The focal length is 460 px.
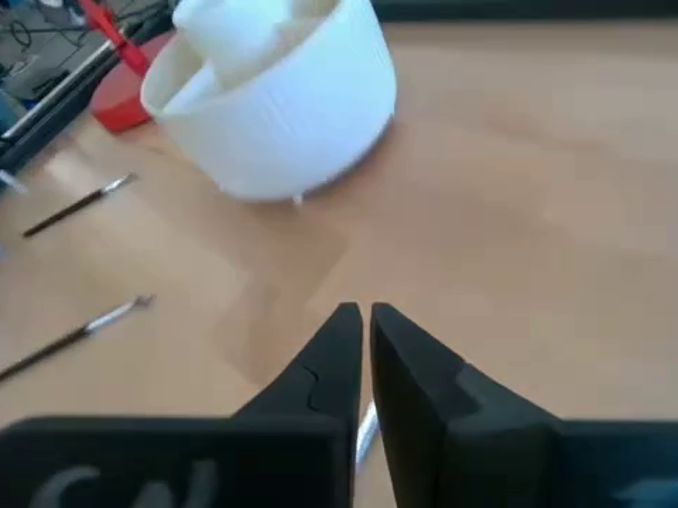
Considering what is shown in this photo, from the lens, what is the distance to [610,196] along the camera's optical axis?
212 millimetres

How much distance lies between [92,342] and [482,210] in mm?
268

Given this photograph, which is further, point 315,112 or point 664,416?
point 315,112

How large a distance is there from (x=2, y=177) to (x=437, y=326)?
637mm

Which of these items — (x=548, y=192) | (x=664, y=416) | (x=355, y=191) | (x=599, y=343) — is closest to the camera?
(x=664, y=416)

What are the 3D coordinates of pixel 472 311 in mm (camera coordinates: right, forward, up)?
(59, 206, -25)

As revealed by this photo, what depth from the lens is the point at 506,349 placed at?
189mm

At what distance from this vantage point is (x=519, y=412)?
0.061 meters

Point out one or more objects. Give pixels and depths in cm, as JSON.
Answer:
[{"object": "cream organiser", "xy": [277, 105], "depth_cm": 24.0}]

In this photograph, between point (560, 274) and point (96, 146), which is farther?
point (96, 146)

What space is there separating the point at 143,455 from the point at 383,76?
281mm

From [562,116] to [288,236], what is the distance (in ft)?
0.562

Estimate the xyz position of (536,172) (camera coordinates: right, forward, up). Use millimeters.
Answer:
(101, 239, 42)

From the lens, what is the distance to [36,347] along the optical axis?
0.339m

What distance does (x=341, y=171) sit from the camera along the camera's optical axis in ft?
1.010

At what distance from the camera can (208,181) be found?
1.239ft

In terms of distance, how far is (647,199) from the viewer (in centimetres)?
20.3

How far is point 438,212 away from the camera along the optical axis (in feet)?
0.821
